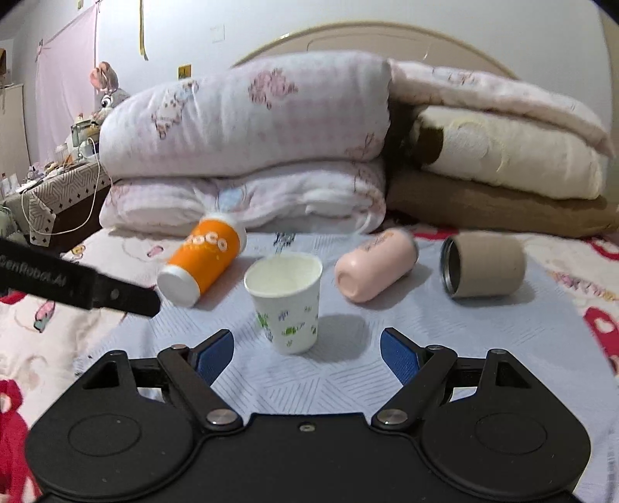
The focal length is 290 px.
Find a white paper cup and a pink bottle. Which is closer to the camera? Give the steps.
White paper cup: at (287, 300), depth ≈ 23.0 cm
Pink bottle: at (373, 268), depth ≈ 31.2 cm
Comparison: 23.0 < 31.2
Answer: white paper cup
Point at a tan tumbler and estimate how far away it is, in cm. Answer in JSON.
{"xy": [483, 265], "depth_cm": 28.4}
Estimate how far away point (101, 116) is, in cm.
94.7
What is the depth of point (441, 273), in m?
0.359
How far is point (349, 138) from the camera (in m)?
0.441
